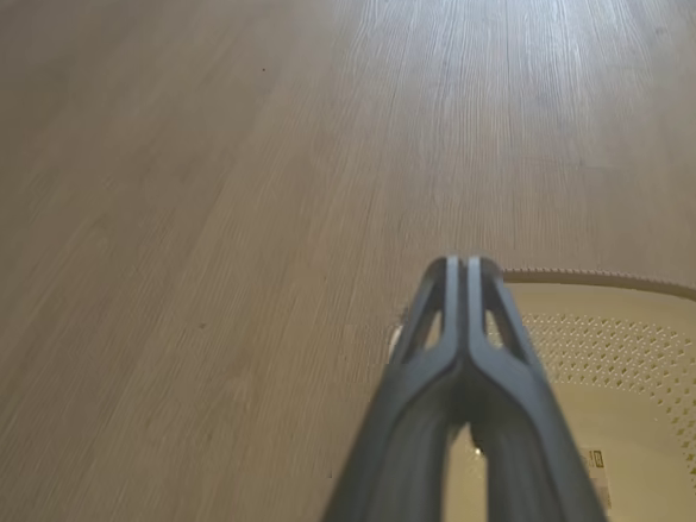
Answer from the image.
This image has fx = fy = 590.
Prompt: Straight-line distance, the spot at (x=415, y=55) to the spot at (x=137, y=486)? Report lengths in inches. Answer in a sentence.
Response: Going straight from the spot at (x=415, y=55) to the spot at (x=137, y=486) covers 28.3 inches.

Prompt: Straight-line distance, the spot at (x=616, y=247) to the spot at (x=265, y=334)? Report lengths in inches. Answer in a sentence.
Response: Going straight from the spot at (x=616, y=247) to the spot at (x=265, y=334) covers 16.3 inches.

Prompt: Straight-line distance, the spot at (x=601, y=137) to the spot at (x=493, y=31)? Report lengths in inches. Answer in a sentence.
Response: Going straight from the spot at (x=601, y=137) to the spot at (x=493, y=31) covers 12.9 inches.

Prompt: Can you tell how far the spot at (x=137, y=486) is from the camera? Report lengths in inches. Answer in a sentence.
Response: Relative to the camera, the spot at (x=137, y=486) sits at a depth of 21.1 inches.

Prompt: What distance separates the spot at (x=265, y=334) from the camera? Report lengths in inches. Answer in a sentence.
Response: Seen from the camera, the spot at (x=265, y=334) lies at a depth of 24.4 inches.

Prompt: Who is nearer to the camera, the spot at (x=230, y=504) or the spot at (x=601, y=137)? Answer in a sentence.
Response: When the spot at (x=230, y=504) and the spot at (x=601, y=137) are compared by distance to the camera, the closer is the spot at (x=230, y=504).

